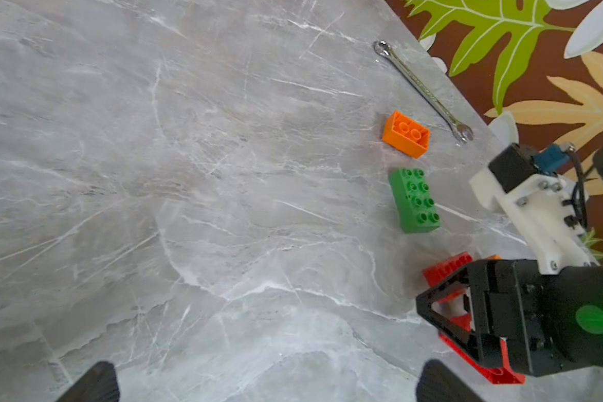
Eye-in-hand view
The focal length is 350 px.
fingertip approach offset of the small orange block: 0.322 metres
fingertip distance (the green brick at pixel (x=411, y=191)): 0.315 metres
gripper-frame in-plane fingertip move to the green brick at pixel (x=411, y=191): right 0.153 metres / down 0.082 metres
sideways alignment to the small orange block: right 0.160 metres
